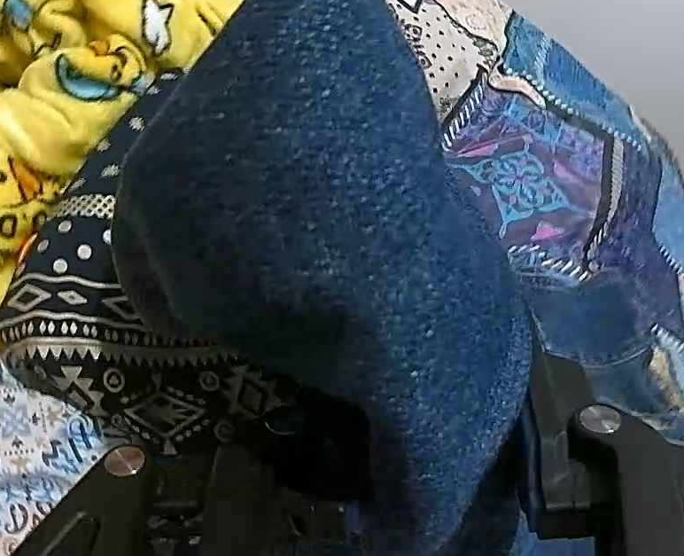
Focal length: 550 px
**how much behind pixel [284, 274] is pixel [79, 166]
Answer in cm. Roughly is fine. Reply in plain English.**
By about 26 centimetres.

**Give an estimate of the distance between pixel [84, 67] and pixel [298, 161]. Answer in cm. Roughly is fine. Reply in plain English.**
32 centimetres or so.

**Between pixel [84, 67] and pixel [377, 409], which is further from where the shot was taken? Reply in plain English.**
That's pixel [84, 67].

